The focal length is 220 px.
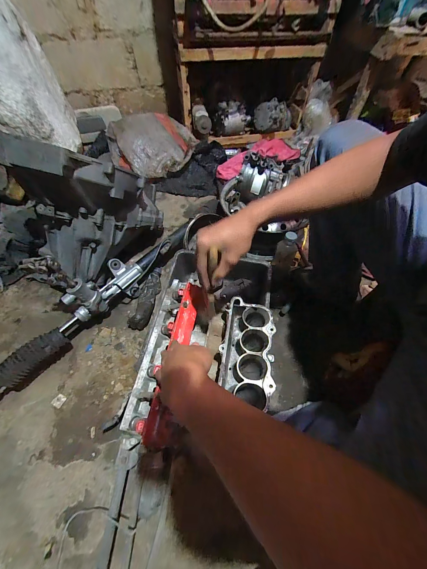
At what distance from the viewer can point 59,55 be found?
0.891 metres

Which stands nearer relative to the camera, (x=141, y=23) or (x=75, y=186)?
(x=75, y=186)

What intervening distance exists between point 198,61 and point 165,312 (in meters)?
0.950

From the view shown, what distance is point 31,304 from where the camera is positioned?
72.3 centimetres

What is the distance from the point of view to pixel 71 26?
88.3 cm

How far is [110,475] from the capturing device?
512 millimetres

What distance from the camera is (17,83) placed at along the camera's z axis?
0.702 meters

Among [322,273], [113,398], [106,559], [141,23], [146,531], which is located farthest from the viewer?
[141,23]

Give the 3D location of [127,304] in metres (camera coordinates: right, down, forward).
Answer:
(-0.287, 0.067, 0.735)

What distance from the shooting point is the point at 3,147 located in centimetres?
43.0

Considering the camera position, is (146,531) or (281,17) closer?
(146,531)

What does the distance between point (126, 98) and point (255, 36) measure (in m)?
0.640

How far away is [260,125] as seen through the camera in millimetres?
1051

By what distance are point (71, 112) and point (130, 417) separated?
1.197 metres

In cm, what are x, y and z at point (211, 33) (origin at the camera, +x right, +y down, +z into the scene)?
(-0.8, -86.6, 75.7)

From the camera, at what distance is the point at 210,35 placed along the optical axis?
764mm

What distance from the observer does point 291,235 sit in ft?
1.900

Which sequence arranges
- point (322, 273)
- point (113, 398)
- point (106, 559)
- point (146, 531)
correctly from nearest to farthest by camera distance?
point (106, 559) → point (146, 531) → point (113, 398) → point (322, 273)

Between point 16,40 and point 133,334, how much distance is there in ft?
3.229

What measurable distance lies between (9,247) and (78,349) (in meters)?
0.464

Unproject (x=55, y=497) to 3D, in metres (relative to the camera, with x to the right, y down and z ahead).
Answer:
(-0.347, 0.469, 0.484)

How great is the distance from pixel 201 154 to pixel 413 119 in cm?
93.3

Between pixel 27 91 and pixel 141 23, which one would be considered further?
pixel 141 23
